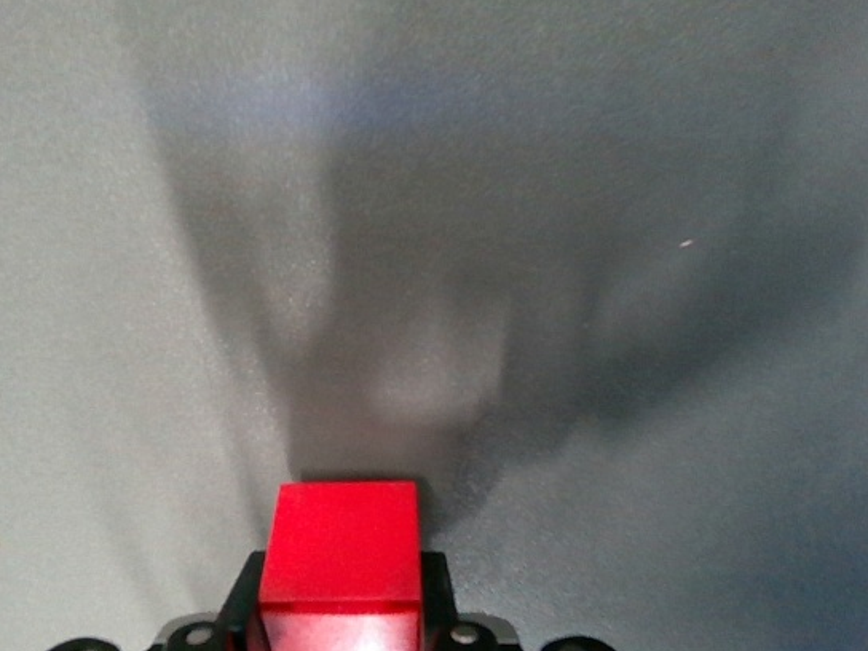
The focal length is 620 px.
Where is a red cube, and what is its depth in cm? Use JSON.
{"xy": [340, 584], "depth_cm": 13.2}
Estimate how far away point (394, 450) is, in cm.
15.7
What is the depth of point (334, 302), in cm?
13.5
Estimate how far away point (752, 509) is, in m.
0.157
